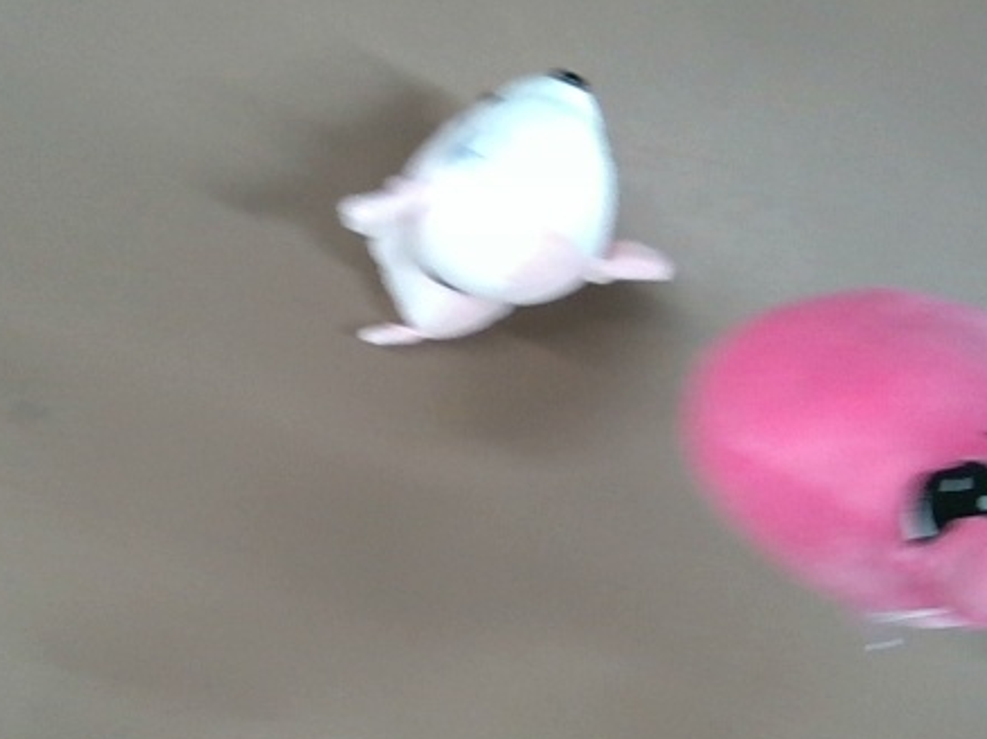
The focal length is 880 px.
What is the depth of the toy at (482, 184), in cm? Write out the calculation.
True size ≈ 9.5 cm
Edges: (462, 113), (516, 304)
Size in pixels = √((516 − 462)² + (304 − 113)²) = 198 px
Depth = focal length × true size ÷ size in pixels = 880 × 9.5 ÷ 198 = 42.2 cm
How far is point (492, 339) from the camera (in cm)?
58.6
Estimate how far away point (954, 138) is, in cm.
59.3
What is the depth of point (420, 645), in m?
0.66
